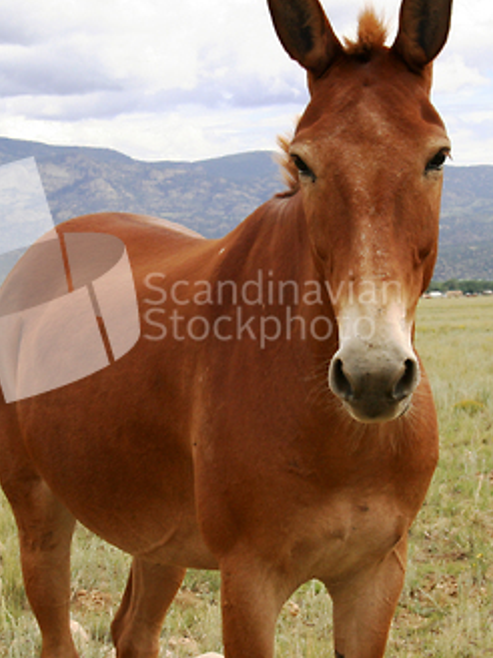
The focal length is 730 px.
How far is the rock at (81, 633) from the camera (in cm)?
441.2
